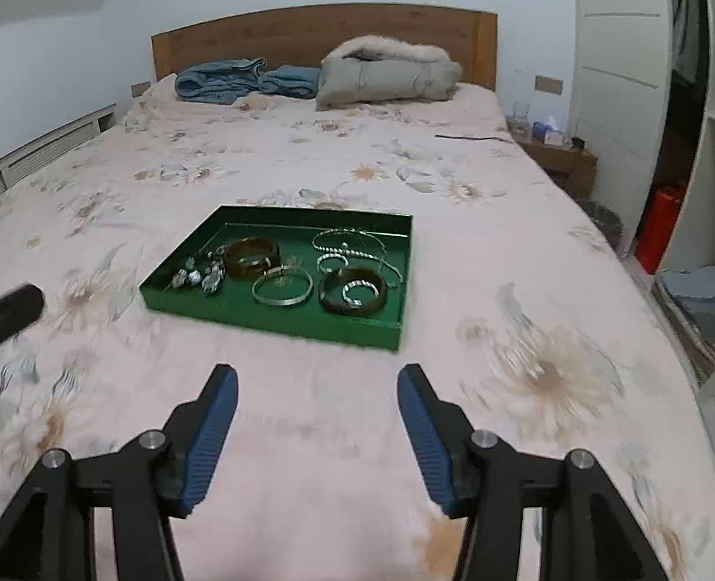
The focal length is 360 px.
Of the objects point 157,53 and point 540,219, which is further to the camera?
point 157,53

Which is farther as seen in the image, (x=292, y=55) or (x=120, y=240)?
(x=292, y=55)

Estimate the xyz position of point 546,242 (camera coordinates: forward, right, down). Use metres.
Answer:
(0.490, 0.294, -0.071)

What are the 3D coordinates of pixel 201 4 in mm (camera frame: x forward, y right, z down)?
(1303, -798, -1554)

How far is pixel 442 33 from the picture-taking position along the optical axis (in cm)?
132.1

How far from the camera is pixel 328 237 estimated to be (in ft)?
1.618

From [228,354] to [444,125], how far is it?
1.039 meters

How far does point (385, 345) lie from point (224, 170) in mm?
606

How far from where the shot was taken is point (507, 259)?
17.77 inches

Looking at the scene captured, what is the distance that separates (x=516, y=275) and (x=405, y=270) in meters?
0.147

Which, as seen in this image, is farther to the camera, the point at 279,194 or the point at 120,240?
the point at 279,194

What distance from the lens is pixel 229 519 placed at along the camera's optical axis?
205 millimetres

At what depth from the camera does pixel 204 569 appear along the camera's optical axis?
171 mm

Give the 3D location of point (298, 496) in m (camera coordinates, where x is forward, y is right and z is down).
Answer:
(0.224, -0.039, 0.151)

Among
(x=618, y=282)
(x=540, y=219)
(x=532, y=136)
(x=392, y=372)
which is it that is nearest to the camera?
(x=392, y=372)

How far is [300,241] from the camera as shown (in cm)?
48.9

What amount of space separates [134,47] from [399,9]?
1.576 metres

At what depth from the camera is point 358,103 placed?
120.0cm

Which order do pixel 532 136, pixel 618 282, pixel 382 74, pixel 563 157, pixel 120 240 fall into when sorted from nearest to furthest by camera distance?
pixel 618 282
pixel 120 240
pixel 382 74
pixel 563 157
pixel 532 136

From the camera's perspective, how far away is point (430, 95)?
114.1cm

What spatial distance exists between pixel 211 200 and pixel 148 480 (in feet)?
2.042

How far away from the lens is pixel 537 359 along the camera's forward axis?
315mm

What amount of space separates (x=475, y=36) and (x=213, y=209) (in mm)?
1539
